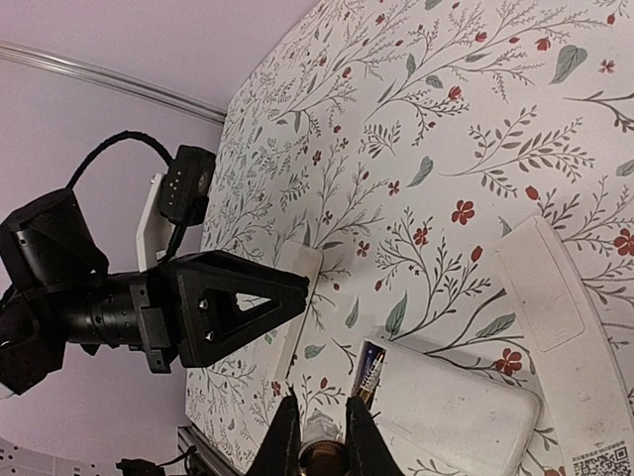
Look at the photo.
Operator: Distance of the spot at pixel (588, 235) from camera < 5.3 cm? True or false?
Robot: False
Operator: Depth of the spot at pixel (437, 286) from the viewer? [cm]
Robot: Estimated at 20.6 cm.
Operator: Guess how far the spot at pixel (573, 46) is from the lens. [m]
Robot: Close to 0.145 m.
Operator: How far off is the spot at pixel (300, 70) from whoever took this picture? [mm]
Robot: The spot at pixel (300, 70) sits about 453 mm away.
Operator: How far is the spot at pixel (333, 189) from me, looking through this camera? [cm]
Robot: Maybe 32.2 cm.
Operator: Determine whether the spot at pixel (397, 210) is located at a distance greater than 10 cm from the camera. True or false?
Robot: True
